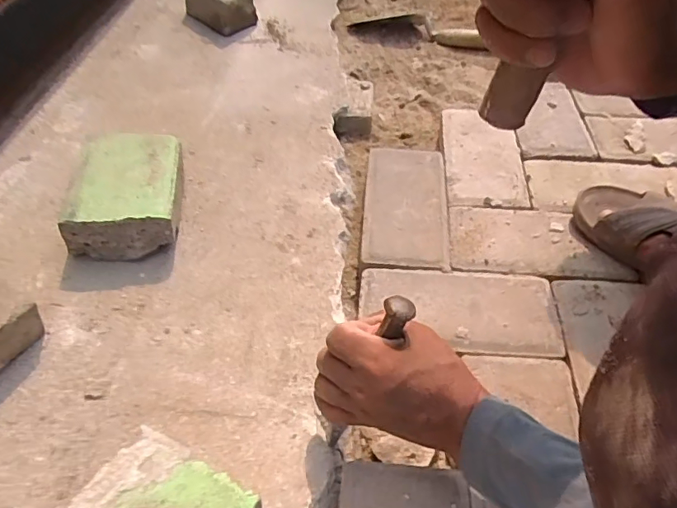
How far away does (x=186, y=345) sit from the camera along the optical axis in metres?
0.499

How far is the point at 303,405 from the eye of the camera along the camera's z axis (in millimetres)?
474

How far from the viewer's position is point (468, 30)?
103.9 centimetres

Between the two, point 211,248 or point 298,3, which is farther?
point 298,3

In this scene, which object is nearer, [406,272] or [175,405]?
[175,405]

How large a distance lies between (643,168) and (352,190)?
407 mm

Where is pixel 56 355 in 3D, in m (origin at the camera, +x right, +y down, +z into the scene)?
(-0.260, 0.094, 0.477)

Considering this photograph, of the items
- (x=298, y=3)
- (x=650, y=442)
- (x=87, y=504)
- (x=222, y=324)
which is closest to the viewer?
(x=650, y=442)

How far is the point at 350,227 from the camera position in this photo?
67.9cm

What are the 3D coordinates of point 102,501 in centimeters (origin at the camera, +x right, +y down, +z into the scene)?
(-15.9, 16.7, 35.0)

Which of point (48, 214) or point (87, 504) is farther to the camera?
point (48, 214)

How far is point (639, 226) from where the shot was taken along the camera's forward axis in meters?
0.549

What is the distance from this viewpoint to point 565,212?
0.633m

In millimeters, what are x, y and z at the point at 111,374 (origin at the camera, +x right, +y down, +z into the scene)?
(-207, 110, 471)

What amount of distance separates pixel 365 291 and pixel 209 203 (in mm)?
222

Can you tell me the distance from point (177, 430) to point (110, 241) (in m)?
0.206

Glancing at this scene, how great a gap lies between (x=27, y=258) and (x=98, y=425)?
20.7 centimetres

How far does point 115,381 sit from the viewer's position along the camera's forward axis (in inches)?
18.43

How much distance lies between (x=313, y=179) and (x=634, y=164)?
1.477 ft

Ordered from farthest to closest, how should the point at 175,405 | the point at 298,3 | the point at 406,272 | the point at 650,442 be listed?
the point at 298,3, the point at 406,272, the point at 175,405, the point at 650,442

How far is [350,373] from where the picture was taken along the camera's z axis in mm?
383

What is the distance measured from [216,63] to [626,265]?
665 millimetres

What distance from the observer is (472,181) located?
0.675 meters
